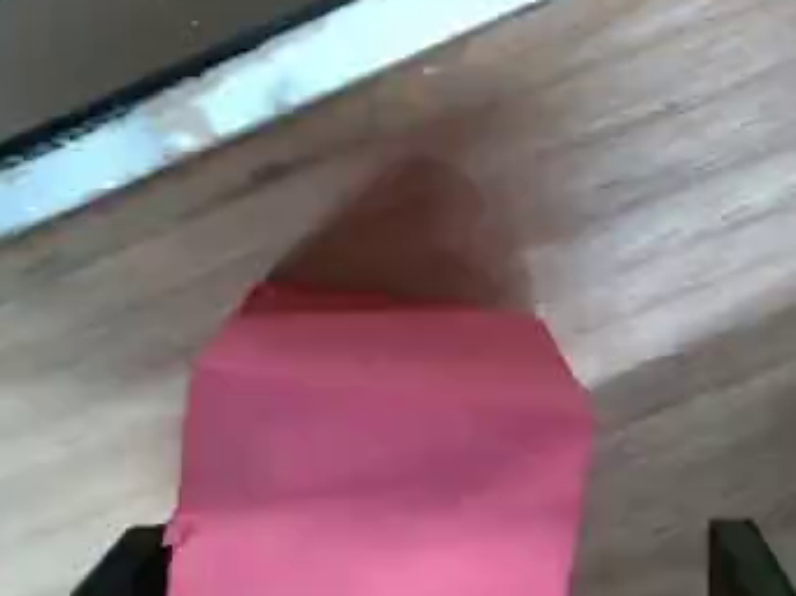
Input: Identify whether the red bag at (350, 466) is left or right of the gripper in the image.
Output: Left, as far as I can tell.
